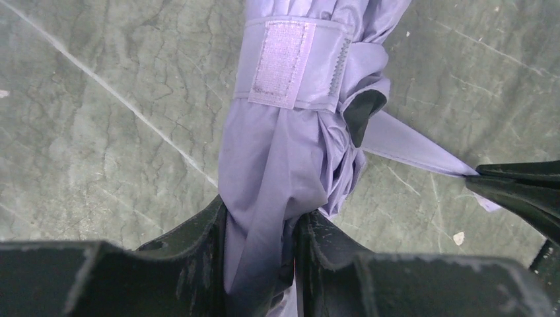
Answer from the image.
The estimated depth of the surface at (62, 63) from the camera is 0.131 metres.
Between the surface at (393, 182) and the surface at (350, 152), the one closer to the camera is the surface at (350, 152).
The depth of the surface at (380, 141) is 0.161 metres.
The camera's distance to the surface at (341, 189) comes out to 0.120 metres.
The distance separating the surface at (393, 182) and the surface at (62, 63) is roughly 0.187 metres.
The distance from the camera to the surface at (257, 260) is 0.098 metres.
